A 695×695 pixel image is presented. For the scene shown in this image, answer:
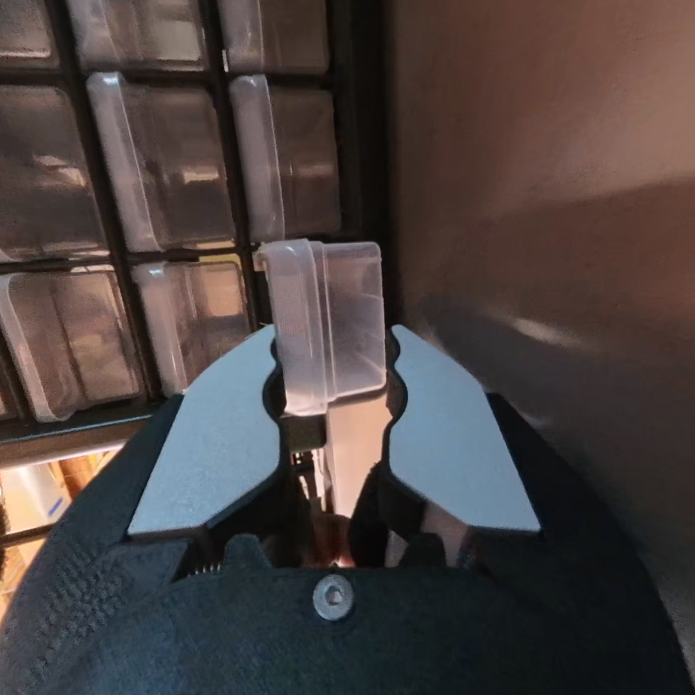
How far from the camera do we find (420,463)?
0.240 feet

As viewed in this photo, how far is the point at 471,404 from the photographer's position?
8.9 centimetres

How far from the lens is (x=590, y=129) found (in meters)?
0.07

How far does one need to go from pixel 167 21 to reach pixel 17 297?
108 mm

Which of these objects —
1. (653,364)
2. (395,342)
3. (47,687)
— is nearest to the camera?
(47,687)

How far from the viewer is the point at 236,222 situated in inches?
5.53

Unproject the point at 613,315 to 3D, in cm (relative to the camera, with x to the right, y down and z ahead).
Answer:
(4.9, -0.6, 6.6)

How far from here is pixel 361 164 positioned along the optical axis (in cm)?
13.5

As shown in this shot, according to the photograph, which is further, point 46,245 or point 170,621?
point 46,245

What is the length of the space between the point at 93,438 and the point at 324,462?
35.1 cm

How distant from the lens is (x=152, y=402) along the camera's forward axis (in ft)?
0.48

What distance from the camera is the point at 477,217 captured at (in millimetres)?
99

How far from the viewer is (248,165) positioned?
134 mm

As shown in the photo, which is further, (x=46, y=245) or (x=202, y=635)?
(x=46, y=245)

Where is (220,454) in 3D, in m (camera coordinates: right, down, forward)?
(-0.027, 0.023, 0.074)

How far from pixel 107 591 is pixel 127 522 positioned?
1.1 cm

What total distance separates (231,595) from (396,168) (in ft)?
0.48

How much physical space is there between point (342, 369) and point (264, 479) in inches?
2.12

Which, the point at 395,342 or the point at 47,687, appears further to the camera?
the point at 395,342

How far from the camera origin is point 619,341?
2.58 inches

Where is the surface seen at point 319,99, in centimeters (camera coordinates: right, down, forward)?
(-1.1, -9.5, 13.8)

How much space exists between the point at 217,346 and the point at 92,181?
73mm

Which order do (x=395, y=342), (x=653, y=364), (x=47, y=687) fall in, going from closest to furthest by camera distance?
(x=47, y=687)
(x=653, y=364)
(x=395, y=342)
